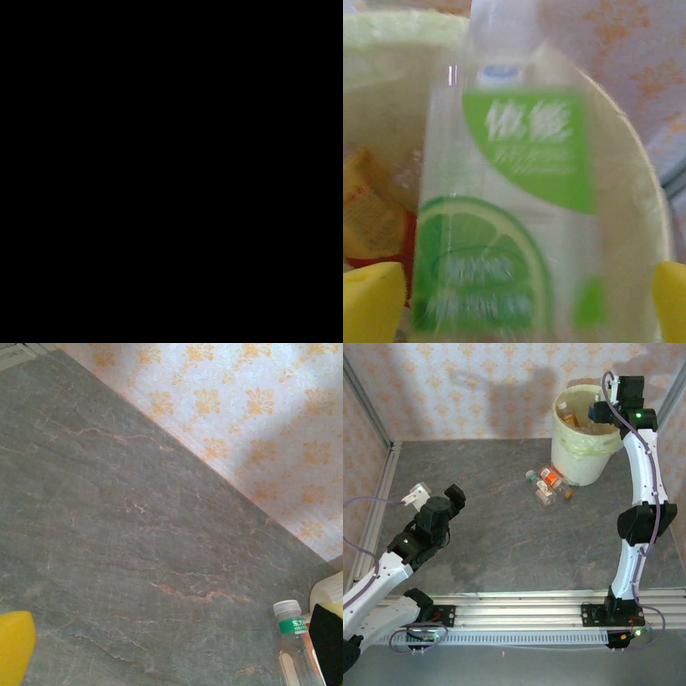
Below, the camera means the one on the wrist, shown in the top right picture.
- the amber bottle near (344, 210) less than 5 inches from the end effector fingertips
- No.
